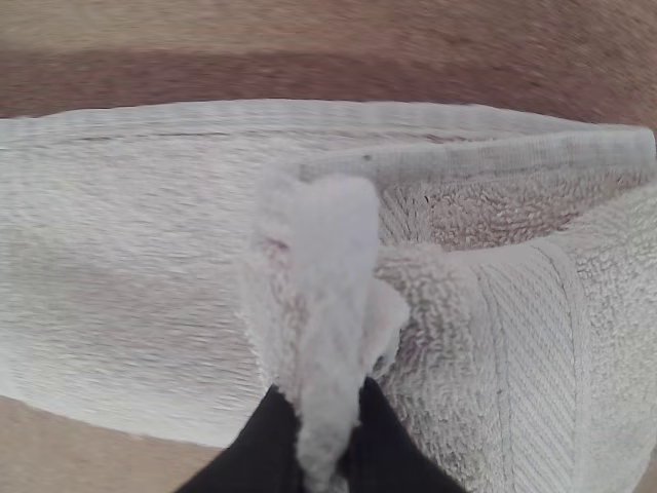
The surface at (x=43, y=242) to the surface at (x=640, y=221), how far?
My estimate is 18.6 cm.

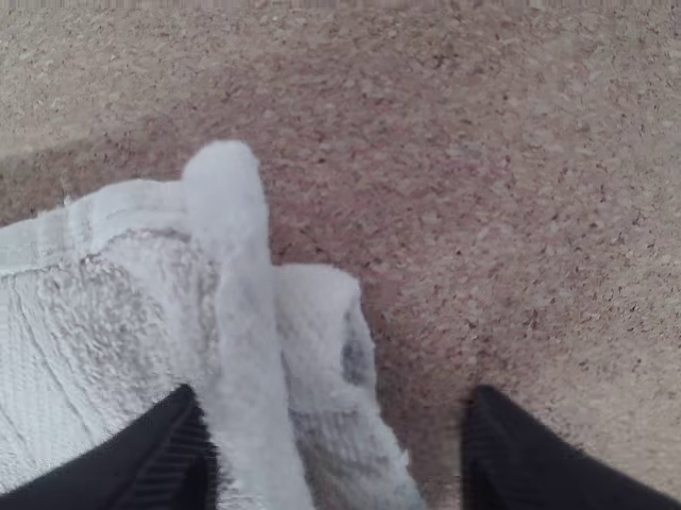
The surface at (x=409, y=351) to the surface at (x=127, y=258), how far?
My estimate is 5.1 cm.

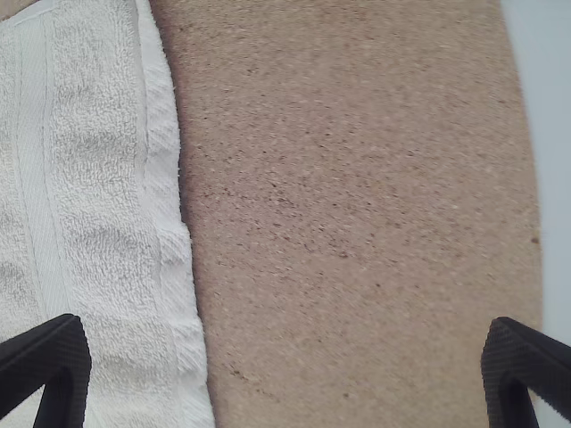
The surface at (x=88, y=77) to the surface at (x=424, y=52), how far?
My estimate is 14.3 cm.

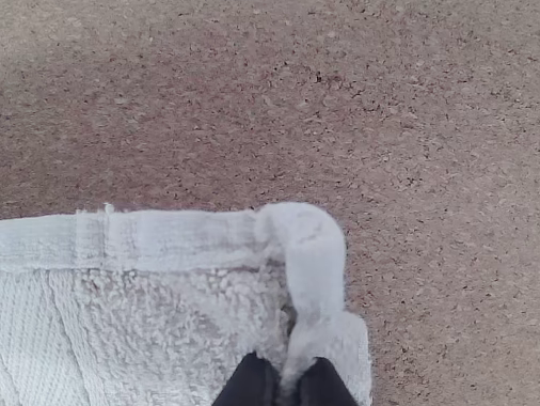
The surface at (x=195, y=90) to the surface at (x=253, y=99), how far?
My estimate is 1.5 cm.

